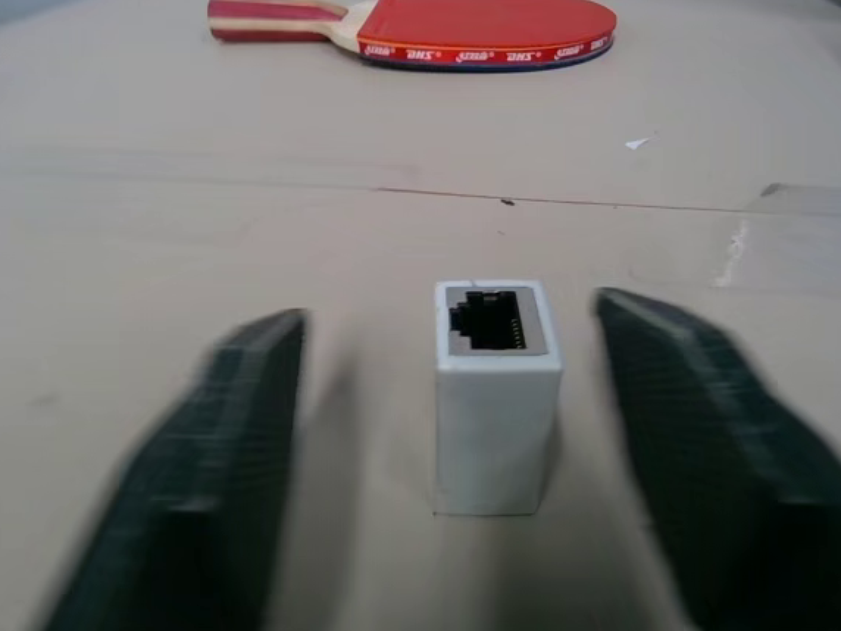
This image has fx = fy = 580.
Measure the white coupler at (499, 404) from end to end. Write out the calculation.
Real size ≈ 3.6 cm
Endpoints: (499, 281), (499, 514)
Size in the image = 514 − 281 = 233 px
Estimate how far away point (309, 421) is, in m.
0.105
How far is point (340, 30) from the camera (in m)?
0.305
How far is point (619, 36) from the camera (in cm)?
33.0
